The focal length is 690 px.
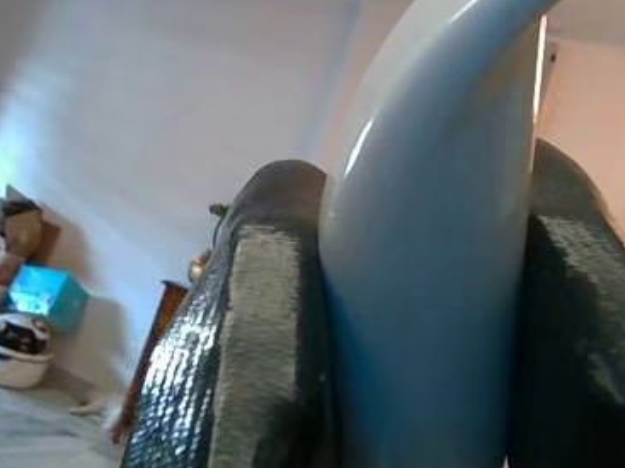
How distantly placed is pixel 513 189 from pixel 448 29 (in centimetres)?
1.6

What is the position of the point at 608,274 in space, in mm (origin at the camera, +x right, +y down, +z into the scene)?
(27, 4, 64)

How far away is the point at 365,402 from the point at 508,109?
3.3cm

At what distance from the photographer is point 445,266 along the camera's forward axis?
0.066 m

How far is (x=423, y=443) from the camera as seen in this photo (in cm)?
7.4

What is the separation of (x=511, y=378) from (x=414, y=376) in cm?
1.0

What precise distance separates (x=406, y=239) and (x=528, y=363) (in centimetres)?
1.7

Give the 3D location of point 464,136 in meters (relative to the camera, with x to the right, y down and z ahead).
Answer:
(0.014, -0.009, 0.063)

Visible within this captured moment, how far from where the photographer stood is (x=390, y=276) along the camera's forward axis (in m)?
0.067

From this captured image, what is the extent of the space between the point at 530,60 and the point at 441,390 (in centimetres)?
3.3

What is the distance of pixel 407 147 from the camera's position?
0.206 feet

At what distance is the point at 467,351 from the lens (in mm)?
70

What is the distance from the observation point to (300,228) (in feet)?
0.234

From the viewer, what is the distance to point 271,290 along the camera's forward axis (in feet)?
0.213

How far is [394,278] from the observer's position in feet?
0.219

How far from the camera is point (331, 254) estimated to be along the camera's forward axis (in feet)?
0.226

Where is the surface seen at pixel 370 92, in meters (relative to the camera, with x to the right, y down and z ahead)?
(0.006, -0.014, 0.067)
